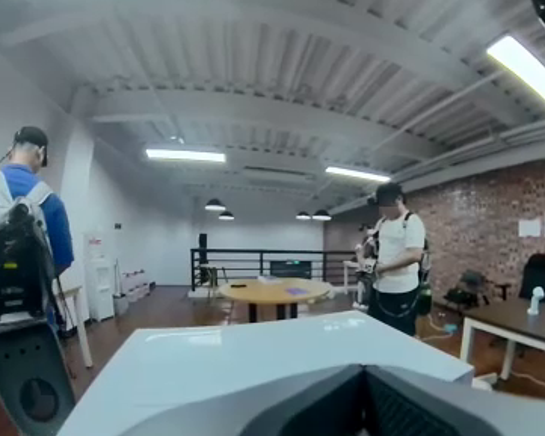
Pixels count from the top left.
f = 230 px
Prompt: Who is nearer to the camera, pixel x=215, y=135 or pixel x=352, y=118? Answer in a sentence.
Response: That would be pixel x=352, y=118.

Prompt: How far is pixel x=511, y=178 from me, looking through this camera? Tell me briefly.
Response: Somewhere near 1.87 meters.

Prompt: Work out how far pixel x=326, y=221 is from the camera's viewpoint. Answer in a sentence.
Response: I'd say 4.99 meters.

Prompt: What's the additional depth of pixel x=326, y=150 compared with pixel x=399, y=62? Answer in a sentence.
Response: Pixel x=326, y=150 is 2.62 meters farther back.

